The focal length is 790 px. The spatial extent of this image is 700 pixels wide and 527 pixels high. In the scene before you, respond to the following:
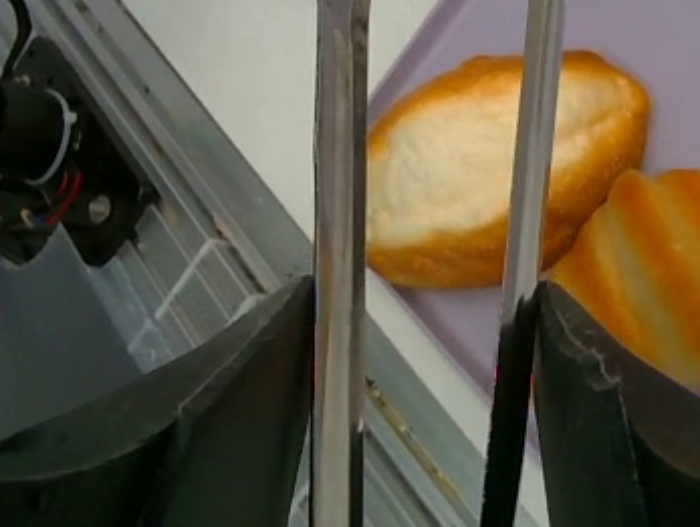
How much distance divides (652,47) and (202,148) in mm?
287

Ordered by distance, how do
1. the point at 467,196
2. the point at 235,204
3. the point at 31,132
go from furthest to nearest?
the point at 31,132
the point at 235,204
the point at 467,196

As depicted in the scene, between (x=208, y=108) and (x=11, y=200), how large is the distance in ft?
0.64

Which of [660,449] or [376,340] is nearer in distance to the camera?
[660,449]

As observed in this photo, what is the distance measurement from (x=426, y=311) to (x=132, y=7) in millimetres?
335

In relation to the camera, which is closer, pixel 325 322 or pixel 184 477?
pixel 184 477

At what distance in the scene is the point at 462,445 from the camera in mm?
363

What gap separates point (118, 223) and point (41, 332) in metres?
0.10

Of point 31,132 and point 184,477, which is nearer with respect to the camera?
point 184,477

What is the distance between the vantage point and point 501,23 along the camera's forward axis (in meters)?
0.37

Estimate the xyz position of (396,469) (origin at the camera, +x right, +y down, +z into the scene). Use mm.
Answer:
(23, 98, 385)

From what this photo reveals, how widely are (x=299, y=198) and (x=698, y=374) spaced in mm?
241

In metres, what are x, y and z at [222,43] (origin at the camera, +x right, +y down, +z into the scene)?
(-0.078, -0.137, 0.498)

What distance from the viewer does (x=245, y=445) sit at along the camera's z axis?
0.10m

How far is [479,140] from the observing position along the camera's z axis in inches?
11.82

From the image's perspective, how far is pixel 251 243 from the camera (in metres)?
0.47

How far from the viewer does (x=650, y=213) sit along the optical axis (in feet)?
0.87

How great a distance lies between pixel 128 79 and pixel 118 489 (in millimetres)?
535

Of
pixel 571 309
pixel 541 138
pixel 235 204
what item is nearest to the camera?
pixel 571 309

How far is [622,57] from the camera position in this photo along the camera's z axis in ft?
1.08

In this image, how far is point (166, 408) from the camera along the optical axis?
89mm

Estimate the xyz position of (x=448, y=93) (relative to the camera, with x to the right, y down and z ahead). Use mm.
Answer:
(40, -68, 311)

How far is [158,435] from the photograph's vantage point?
0.08m
